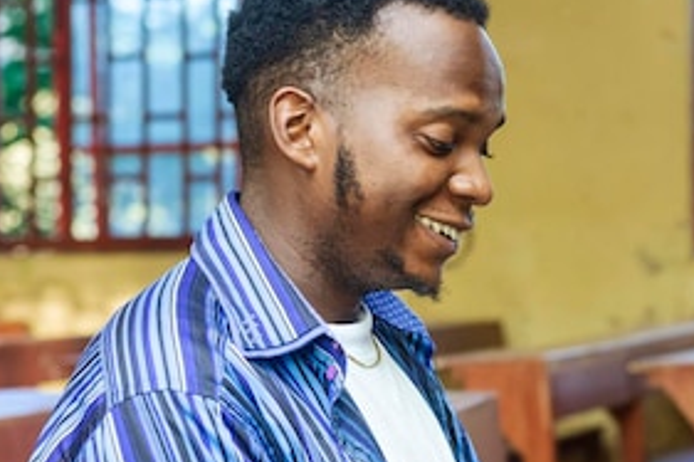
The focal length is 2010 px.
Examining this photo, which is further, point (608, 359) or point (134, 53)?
point (134, 53)

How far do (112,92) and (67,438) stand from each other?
19.2 feet

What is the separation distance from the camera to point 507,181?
22.6ft

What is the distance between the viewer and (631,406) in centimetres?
562

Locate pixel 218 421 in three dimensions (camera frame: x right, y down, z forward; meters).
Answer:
(-0.09, 0.14, 1.47)

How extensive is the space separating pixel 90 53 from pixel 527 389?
328 cm

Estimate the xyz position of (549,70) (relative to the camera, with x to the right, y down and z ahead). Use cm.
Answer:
(69, -55, 682)

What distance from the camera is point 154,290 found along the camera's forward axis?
1.63 m

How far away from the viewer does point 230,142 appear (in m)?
7.14

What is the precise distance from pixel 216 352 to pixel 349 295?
21cm

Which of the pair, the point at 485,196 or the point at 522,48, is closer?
the point at 485,196

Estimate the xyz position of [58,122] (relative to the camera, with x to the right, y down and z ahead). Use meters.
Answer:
(-1.04, -0.39, 7.33)

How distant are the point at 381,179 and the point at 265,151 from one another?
12cm

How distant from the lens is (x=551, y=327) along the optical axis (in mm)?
6841

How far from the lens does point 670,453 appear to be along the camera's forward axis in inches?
253

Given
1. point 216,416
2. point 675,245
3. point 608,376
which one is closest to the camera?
point 216,416

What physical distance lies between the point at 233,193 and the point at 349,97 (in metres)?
0.14

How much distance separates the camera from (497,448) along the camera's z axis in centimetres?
369

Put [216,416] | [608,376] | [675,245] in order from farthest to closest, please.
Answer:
[675,245], [608,376], [216,416]

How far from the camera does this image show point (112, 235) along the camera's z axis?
7321 mm

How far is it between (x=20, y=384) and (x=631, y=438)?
171 cm

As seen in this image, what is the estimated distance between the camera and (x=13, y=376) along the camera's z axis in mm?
5570

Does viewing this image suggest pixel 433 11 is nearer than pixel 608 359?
Yes
